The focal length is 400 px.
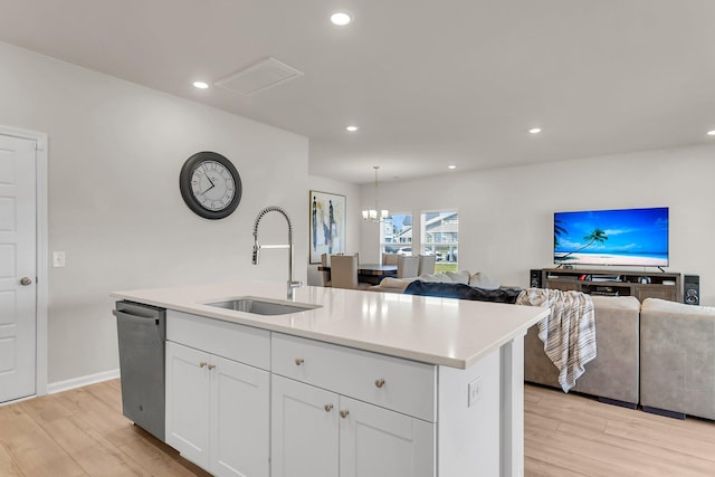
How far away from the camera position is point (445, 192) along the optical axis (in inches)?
309

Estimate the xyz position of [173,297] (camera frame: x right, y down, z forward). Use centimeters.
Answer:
(-104, 33, 223)

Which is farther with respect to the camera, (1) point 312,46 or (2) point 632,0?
(1) point 312,46

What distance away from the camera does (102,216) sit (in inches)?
129

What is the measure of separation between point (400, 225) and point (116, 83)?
6140 millimetres

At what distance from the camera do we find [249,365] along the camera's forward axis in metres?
1.65

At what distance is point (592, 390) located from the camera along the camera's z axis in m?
2.93

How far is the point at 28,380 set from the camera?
2895 millimetres

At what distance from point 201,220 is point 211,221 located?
0.37 ft

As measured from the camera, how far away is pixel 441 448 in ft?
3.79

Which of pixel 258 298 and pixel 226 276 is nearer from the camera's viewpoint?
pixel 258 298

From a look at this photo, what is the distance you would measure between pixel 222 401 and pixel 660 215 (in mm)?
6406

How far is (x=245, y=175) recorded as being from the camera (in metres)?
4.39

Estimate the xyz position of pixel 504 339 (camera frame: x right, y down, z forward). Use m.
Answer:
(0.49, 0.34, 1.33)

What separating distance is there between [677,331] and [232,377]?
112 inches

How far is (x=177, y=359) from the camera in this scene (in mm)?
2018

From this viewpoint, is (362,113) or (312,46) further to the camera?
(362,113)

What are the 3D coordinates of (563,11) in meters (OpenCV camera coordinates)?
(1.25, -1.37, 2.39)

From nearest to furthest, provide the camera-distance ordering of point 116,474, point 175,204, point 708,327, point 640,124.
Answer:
point 116,474 < point 708,327 < point 175,204 < point 640,124

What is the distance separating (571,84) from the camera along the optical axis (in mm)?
3453

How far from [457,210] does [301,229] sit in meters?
3.83

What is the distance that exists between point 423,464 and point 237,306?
1482 millimetres

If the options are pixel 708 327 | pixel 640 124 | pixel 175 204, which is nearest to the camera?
pixel 708 327
